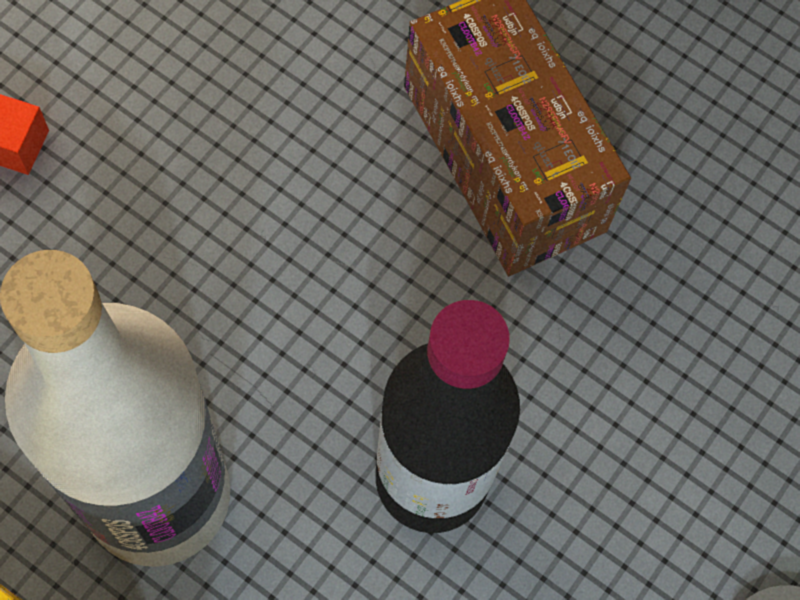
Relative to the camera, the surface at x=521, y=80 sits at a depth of 758 millimetres.
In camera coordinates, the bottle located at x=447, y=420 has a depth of 590 millimetres.
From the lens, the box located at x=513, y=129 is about 748 millimetres away.
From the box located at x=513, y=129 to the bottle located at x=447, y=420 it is 212 millimetres.
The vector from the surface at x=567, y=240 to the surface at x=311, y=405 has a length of 165 millimetres.
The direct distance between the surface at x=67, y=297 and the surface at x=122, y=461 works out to 108 millimetres.
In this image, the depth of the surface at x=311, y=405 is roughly 770 millimetres.
